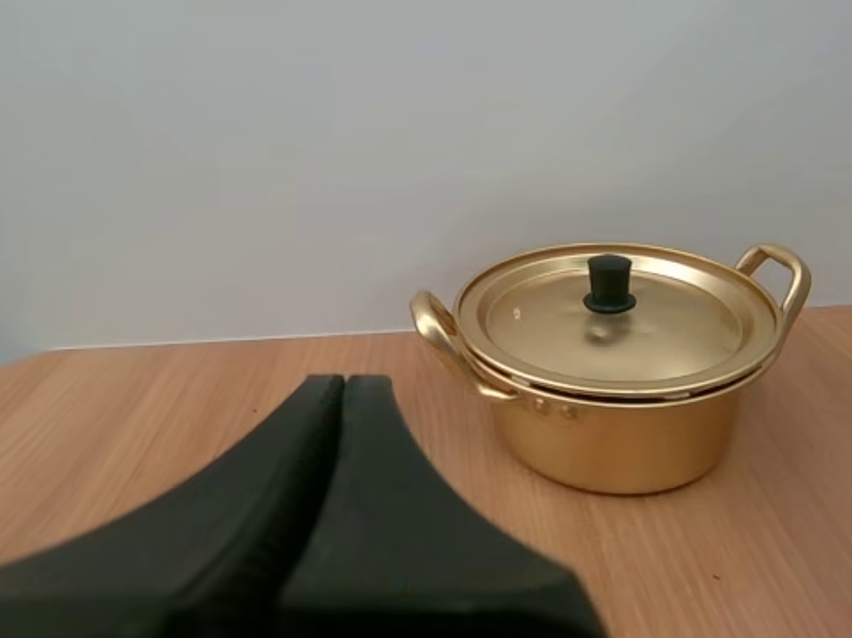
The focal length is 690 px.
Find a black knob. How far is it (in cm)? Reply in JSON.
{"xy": [607, 296], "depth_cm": 36.1}
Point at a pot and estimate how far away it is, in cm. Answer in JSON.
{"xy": [614, 356], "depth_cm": 32.7}
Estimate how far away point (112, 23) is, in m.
0.436
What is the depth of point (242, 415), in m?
0.431
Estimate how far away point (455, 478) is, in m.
0.362
